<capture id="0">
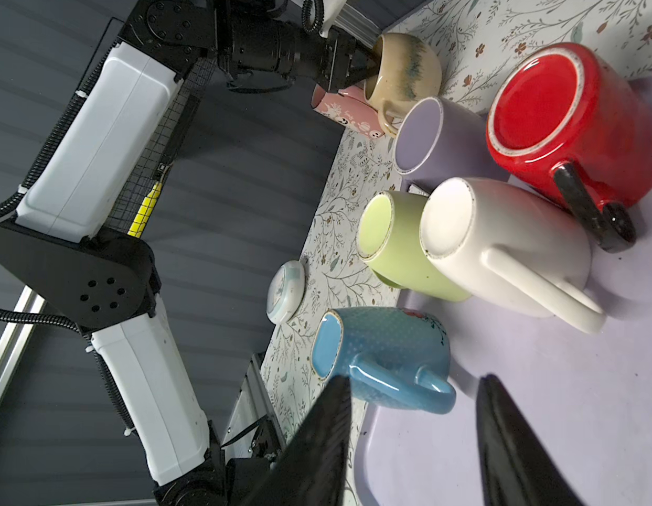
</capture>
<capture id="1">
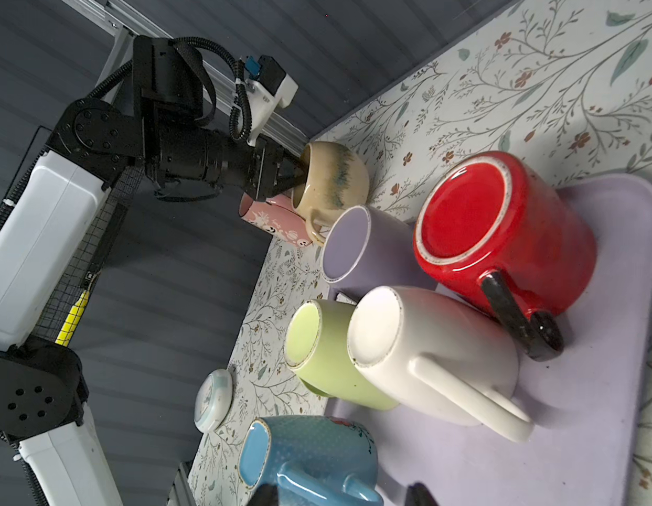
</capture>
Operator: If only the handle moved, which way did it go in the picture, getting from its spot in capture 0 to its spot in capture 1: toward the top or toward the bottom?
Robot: toward the bottom
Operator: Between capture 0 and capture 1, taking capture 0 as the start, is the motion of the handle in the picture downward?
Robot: yes
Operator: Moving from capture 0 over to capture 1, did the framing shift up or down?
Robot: up
